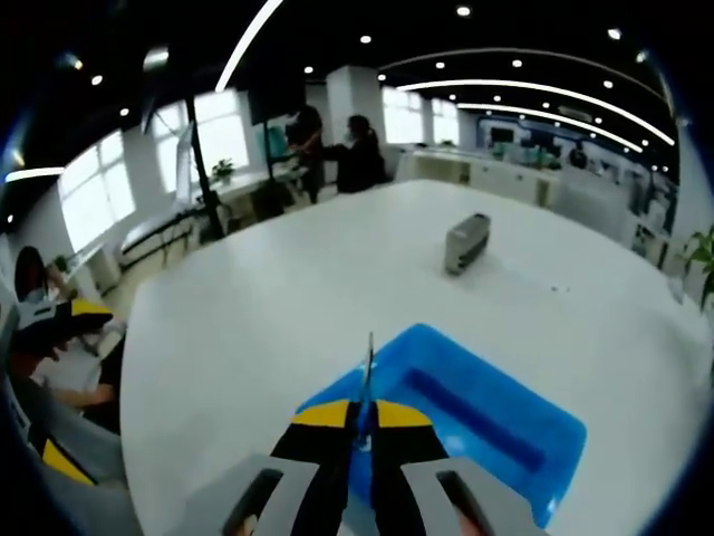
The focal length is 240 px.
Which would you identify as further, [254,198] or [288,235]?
[254,198]

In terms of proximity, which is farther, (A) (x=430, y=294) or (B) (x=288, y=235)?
(B) (x=288, y=235)

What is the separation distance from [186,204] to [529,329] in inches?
30.35

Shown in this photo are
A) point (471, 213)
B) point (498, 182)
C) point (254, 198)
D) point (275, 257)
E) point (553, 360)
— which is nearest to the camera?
point (553, 360)

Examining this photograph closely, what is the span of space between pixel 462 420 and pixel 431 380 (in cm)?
4.6

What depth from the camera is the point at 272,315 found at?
293 millimetres

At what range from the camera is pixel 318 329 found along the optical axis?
10.48 inches

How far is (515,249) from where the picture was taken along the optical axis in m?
0.394

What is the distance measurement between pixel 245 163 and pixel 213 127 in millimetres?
922

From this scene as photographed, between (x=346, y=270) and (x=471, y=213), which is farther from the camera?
(x=471, y=213)

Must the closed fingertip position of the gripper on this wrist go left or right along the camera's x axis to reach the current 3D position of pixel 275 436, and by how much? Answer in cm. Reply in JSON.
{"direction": "left", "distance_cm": 7.5}

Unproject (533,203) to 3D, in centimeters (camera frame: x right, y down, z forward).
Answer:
(165.1, -77.4, 171.8)

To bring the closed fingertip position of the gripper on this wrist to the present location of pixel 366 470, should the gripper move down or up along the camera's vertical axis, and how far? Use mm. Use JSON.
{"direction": "down", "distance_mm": 71}

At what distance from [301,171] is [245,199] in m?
1.026

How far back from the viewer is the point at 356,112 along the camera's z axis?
284.5cm

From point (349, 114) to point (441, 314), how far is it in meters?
3.659

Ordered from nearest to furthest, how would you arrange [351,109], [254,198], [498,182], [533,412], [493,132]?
1. [533,412]
2. [498,182]
3. [254,198]
4. [351,109]
5. [493,132]

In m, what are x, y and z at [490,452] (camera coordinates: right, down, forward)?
(0.101, 0.130, 0.130)

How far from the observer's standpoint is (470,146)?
4848mm

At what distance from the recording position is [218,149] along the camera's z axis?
2.907 metres

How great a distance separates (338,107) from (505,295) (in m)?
3.850

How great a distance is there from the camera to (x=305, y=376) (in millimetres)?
214

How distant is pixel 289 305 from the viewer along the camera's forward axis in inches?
12.13

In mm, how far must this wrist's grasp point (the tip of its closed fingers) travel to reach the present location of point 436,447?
67

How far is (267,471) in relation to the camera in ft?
0.152

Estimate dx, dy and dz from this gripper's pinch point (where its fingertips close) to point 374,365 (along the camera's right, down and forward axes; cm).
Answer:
(0.6, -0.4, 3.9)

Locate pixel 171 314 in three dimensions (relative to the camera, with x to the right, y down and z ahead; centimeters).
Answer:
(-32.0, 4.9, 30.8)
